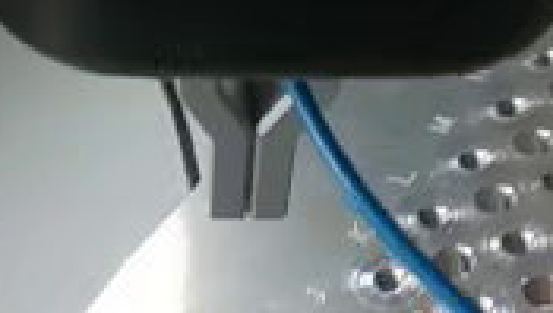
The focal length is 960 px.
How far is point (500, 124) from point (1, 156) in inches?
51.60

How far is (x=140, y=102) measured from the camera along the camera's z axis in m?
1.48

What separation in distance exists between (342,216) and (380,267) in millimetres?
19

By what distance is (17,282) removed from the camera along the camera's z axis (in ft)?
4.08

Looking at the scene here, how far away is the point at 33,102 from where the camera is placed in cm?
154.9

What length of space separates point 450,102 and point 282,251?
6.1 centimetres

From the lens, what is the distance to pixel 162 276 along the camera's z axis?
0.754ft

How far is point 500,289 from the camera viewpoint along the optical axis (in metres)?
0.21

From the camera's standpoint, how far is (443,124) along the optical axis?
0.25 m

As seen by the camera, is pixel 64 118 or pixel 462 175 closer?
pixel 462 175

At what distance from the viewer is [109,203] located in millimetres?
1317

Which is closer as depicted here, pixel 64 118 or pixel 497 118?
pixel 497 118

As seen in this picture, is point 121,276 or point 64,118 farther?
point 64,118

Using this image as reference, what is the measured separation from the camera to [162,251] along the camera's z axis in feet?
0.78

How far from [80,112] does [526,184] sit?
132.6cm

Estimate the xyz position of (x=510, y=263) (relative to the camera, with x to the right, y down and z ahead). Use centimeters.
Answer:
(4.9, 2.3, 21.1)

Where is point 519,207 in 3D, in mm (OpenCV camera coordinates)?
(54, 11, 222)
